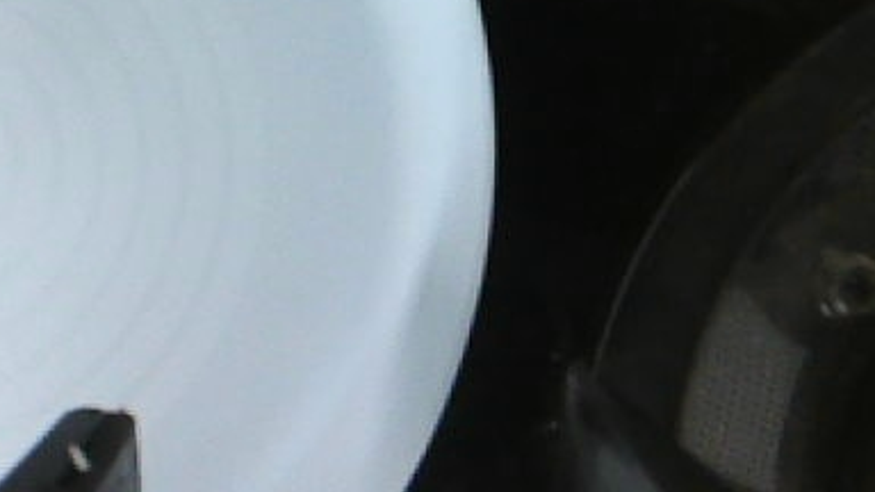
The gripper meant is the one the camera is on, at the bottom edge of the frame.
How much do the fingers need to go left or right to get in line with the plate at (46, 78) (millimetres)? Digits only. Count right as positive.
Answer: -50
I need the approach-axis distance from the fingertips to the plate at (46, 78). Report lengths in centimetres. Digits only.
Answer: 8.6
